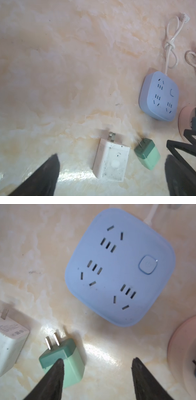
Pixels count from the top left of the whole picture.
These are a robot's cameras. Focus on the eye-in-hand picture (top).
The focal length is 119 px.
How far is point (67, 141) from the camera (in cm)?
20.4
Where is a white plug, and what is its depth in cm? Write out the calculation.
Position in the image: (111, 162)
Opposite edges: (96, 153), (127, 159)
Span in the image = sqrt((127 - 96)^2 + (159 - 153)^2) = 32 px
Physical span ≈ 5.8 cm
Depth = focal length * physical span / span in the image = 119 * 5.8 / 32 = 21.6 cm
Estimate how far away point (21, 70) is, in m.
0.185
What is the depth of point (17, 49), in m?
0.186
